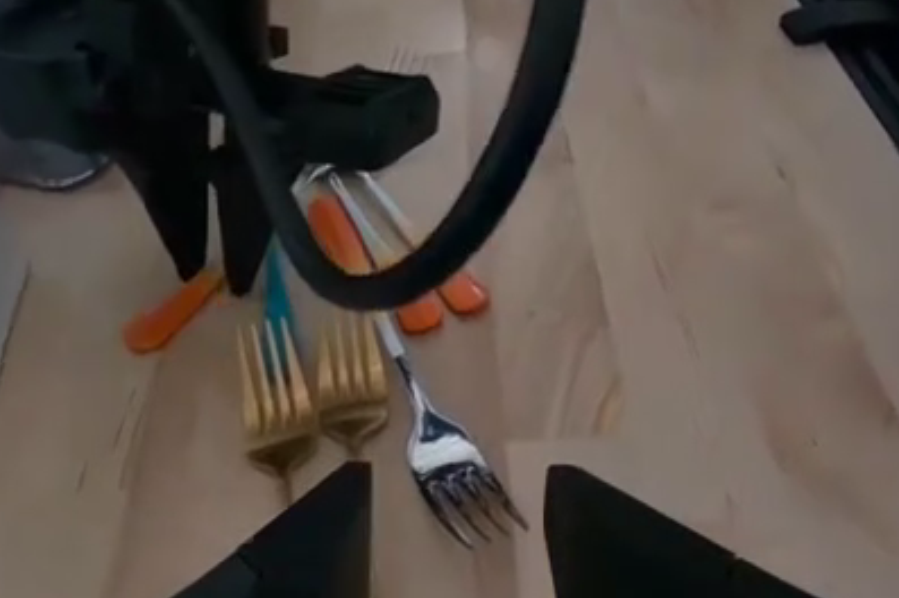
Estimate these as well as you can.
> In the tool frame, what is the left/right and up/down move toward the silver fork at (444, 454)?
Right by 0.4 centimetres, down by 6.1 centimetres.
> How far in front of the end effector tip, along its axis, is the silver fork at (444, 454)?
14.3 centimetres.
